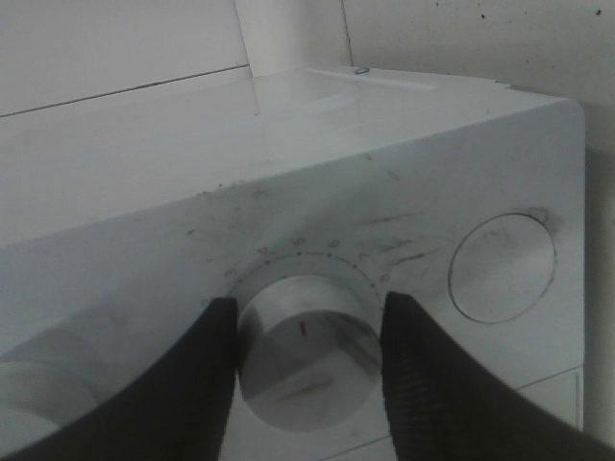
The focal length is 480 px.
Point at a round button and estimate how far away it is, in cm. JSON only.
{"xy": [503, 266], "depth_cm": 14.4}
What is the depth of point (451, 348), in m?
0.092
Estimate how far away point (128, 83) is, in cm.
73.7
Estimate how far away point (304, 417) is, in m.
0.123
